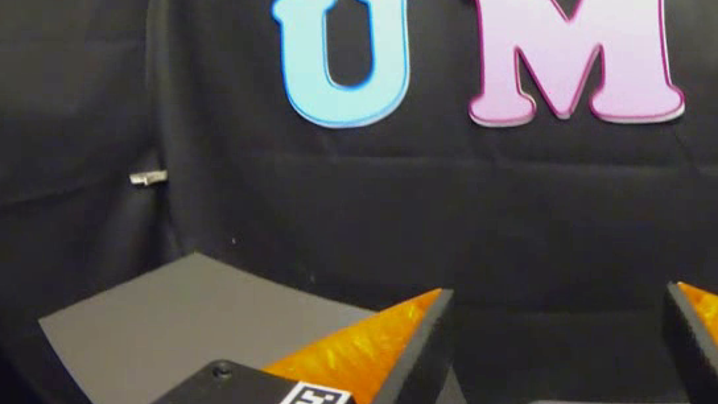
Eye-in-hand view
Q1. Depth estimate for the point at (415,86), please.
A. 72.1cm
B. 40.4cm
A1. A. 72.1cm

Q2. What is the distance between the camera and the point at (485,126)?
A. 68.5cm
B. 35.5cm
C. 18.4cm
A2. A. 68.5cm

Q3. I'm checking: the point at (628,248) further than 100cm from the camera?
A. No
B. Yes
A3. A. No

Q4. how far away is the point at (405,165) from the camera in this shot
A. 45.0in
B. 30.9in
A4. B. 30.9in

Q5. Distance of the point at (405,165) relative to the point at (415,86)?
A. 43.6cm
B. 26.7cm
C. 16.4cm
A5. C. 16.4cm

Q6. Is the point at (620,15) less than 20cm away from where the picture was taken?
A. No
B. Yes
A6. A. No

